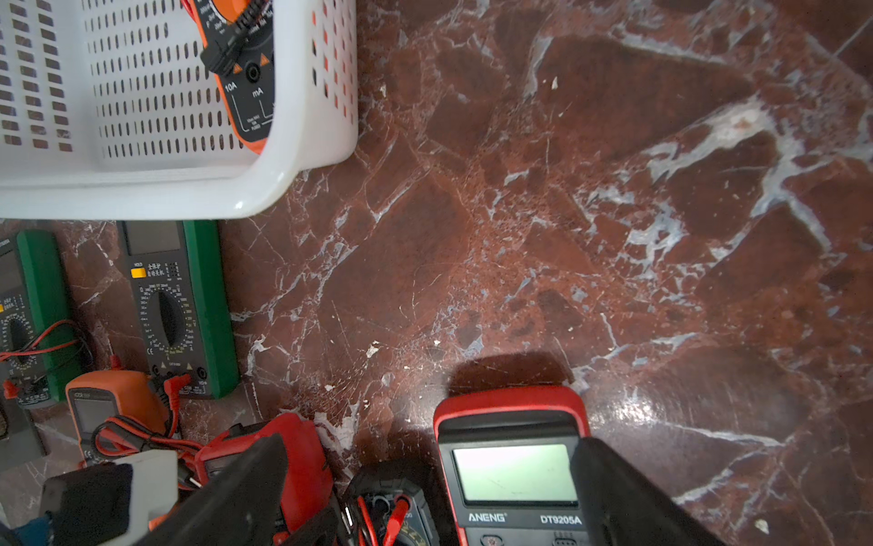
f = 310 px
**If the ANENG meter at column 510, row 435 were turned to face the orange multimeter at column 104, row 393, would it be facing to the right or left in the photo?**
left

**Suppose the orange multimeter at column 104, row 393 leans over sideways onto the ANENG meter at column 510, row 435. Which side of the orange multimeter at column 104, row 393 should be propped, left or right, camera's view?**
right

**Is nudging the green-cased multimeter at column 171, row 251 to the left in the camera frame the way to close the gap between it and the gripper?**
no

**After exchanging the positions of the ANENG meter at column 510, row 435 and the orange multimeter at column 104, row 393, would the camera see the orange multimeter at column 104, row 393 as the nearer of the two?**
yes

